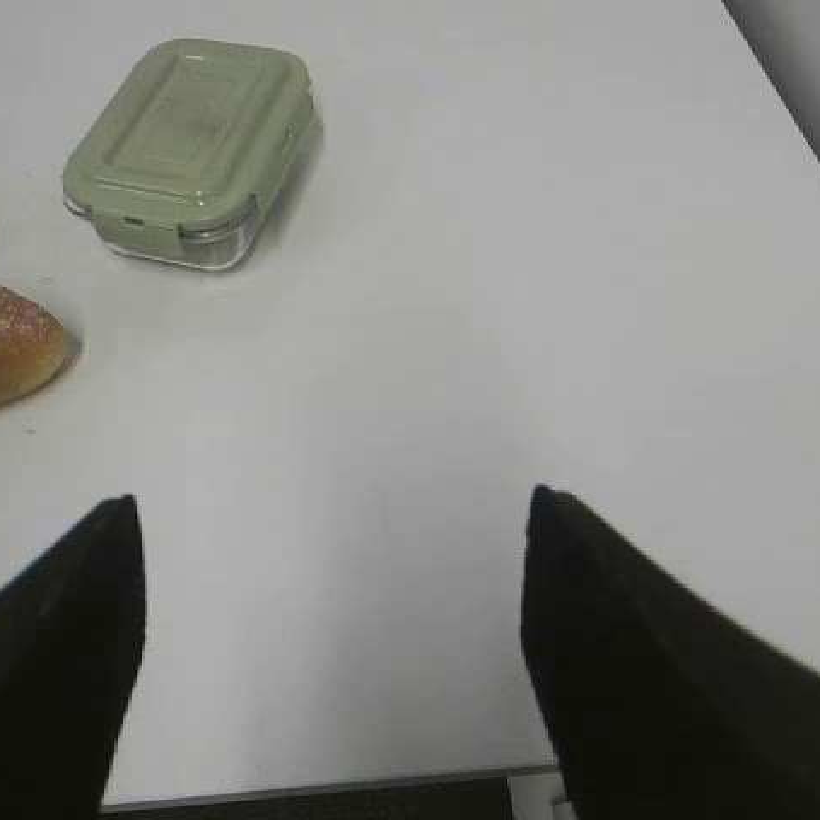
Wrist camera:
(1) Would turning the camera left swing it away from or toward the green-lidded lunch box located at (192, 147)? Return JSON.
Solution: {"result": "toward"}
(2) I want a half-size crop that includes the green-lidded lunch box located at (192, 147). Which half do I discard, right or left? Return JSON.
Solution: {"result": "right"}
